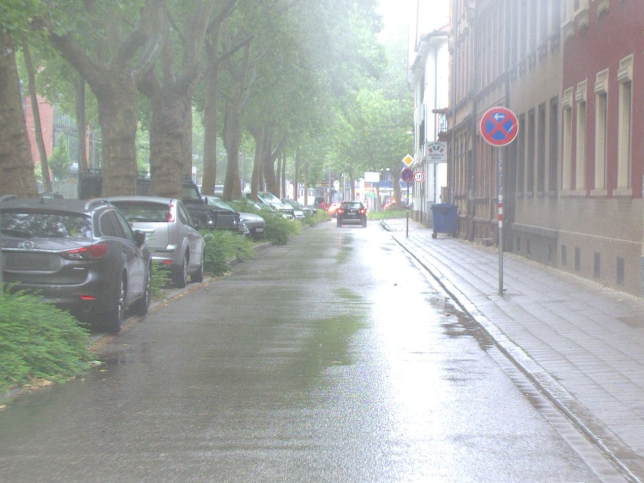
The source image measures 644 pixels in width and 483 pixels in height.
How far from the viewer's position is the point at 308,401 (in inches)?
564

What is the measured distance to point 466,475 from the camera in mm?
10552

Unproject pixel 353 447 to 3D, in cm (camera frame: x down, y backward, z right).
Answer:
(135, -1181, 21)

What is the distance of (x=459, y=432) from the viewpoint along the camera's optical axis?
491 inches

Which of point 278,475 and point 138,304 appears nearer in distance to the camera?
point 278,475

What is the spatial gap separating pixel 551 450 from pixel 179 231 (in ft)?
58.9

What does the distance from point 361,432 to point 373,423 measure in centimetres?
52

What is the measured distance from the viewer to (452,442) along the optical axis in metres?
11.8

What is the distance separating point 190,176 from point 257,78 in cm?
2779

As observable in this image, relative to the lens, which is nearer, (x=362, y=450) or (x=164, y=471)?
(x=164, y=471)

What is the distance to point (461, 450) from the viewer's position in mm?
11633

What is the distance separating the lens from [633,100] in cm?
2776

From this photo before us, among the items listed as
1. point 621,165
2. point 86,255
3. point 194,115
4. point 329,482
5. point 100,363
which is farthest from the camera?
point 194,115

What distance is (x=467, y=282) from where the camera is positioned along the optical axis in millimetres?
32448

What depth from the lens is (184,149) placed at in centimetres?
4453

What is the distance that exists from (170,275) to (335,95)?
2087 inches

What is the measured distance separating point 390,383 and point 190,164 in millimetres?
29262

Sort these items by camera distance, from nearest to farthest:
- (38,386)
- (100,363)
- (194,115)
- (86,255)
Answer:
(38,386) → (100,363) → (86,255) → (194,115)

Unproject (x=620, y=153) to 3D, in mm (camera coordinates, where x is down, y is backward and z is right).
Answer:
(-1456, -29856, 4999)

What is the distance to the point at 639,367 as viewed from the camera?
16414 millimetres

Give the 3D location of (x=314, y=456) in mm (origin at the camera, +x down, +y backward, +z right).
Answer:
(1343, -11254, -45)

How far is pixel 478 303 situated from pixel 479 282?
201 inches
